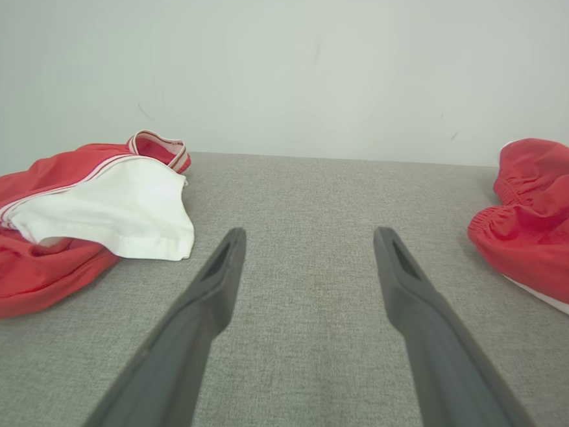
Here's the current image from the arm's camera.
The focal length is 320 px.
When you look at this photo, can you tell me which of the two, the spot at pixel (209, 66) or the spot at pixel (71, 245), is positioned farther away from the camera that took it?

The spot at pixel (209, 66)

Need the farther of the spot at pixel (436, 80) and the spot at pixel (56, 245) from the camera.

The spot at pixel (436, 80)

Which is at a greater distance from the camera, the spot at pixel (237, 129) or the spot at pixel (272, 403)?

The spot at pixel (237, 129)

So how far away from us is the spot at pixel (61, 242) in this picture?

22.0 cm

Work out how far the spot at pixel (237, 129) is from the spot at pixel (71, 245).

43.0 cm

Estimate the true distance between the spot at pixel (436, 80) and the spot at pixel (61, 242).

58.5 cm

